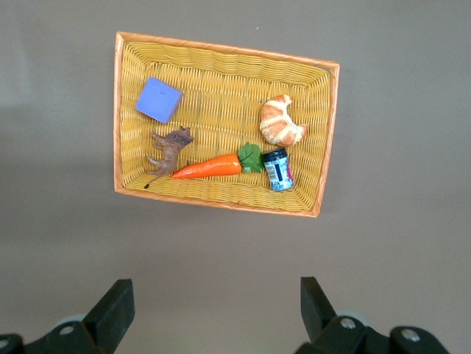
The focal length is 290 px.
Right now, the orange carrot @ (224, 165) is 40 centimeters from the gripper tips.
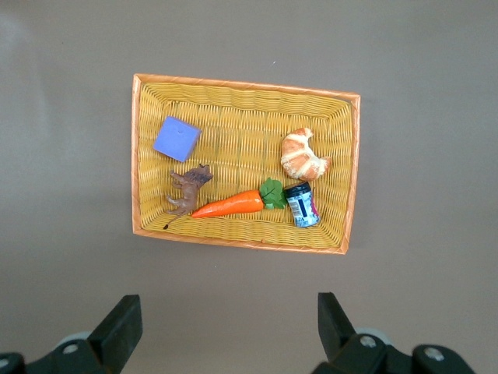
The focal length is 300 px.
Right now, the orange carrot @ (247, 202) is 40 centimeters from the gripper tips.
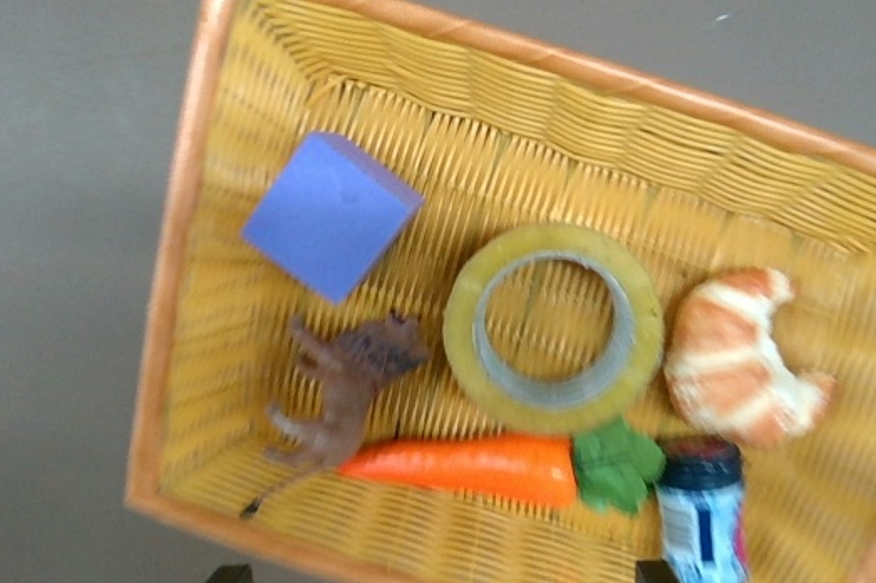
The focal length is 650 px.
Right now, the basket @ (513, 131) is 26 centimeters from the gripper tips.
